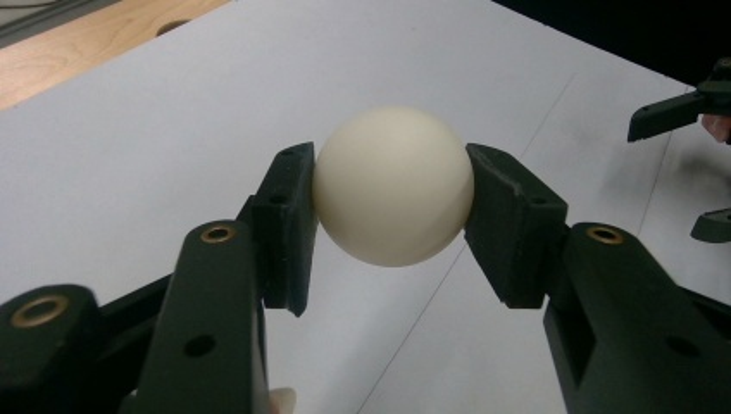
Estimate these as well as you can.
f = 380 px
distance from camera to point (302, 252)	8.6cm
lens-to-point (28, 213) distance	21.2cm
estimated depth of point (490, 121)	30.2cm
